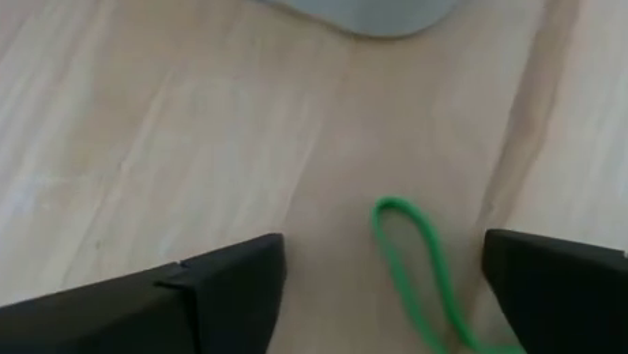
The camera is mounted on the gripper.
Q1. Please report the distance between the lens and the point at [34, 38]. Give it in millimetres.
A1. 120mm

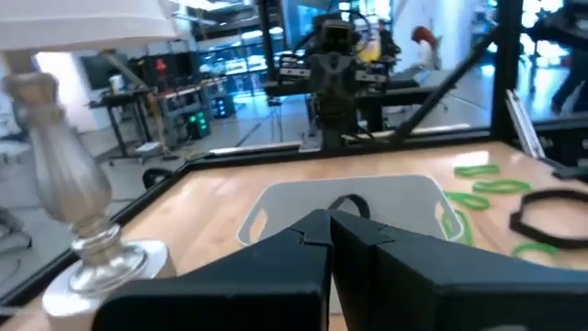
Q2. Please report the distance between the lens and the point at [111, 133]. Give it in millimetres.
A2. 4078mm

